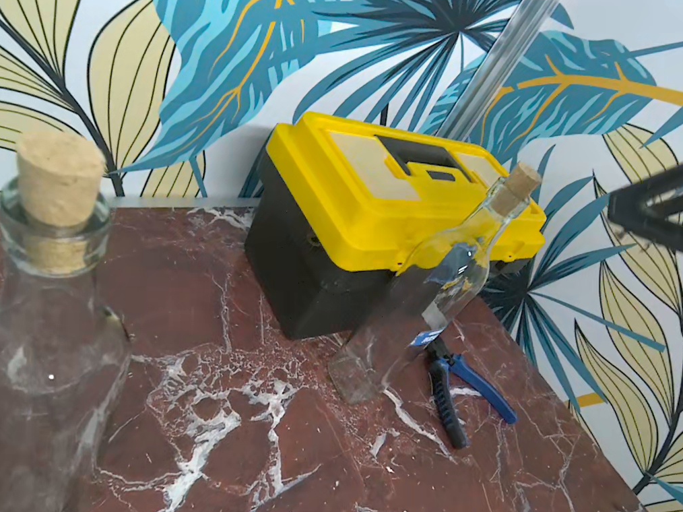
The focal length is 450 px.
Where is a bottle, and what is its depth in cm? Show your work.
Location: (442, 275)
Endpoints: (336, 388), (537, 173)
Apparent span = sqrt((537 - 336)^2 + (388 - 173)^2) = 294 px
True span: about 27.3 cm
Distance = focal length * true span / apparent span = 450 * 27.3 / 294 = 41.8 cm
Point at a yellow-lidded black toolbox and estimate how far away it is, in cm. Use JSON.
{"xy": [366, 188], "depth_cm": 41.7}
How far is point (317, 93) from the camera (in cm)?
60.4
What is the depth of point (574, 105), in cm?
65.9
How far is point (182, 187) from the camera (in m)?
0.599
